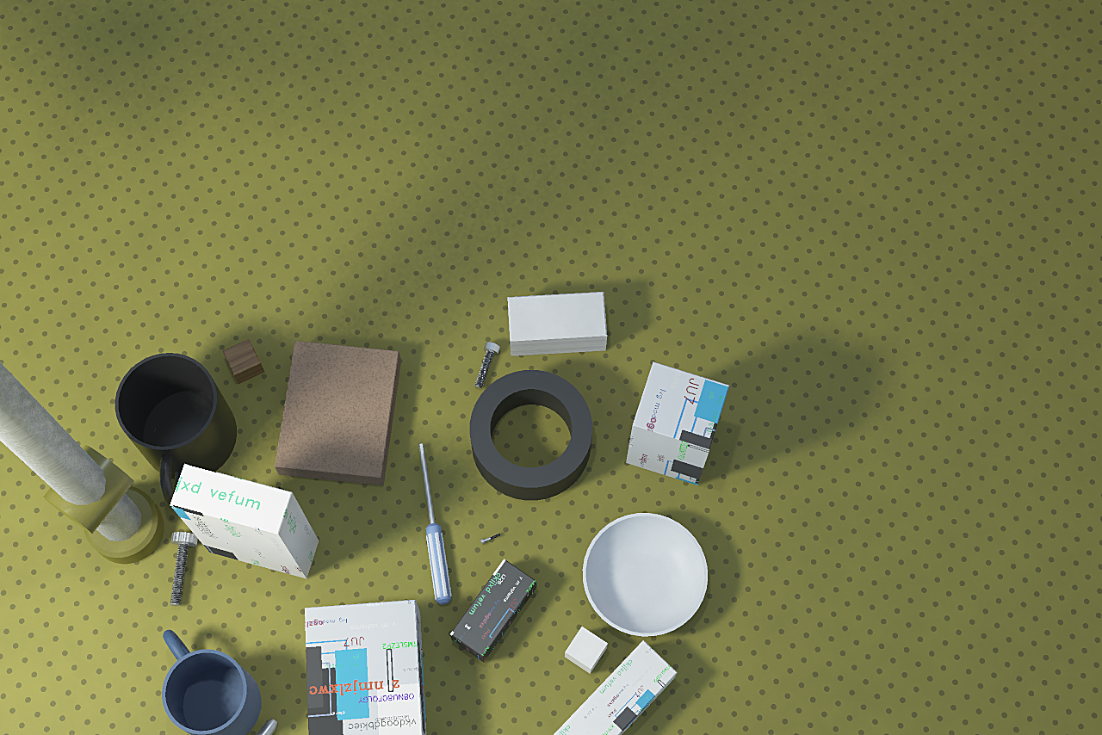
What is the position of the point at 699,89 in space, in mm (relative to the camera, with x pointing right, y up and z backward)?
(152, 285, -1753)

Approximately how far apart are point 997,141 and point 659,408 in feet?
1.632

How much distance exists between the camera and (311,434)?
1.602 meters

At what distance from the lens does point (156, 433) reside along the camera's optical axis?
162.8 cm

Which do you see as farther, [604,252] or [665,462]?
[604,252]

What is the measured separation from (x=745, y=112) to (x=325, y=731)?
29.33 inches

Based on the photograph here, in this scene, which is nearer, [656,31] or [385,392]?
[385,392]

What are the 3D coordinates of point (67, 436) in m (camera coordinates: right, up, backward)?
(-0.379, -0.054, -1.343)

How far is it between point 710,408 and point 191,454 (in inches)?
18.49

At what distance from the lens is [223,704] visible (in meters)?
1.547

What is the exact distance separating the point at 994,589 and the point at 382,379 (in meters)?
0.604

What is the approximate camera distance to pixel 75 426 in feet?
5.362

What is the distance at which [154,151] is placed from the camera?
172.7 cm

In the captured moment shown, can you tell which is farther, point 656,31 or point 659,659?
point 656,31

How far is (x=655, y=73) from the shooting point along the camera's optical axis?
1.758 metres

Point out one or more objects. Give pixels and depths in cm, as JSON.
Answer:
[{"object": "cube", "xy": [243, 361], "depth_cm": 162.7}, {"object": "mug", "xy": [174, 416], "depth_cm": 163.4}]

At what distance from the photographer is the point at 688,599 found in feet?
5.152

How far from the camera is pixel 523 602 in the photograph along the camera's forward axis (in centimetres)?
156.2
